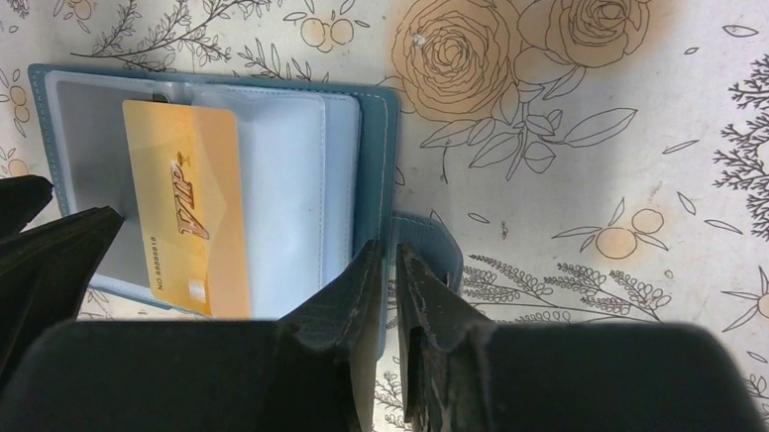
The lateral offset of the gold VIP card seen at <180, 135> from the gripper fingertips is 0.075m left.
The along-axis distance from the fingertips to the gold VIP card seen at <180, 135> works out to 0.034m.
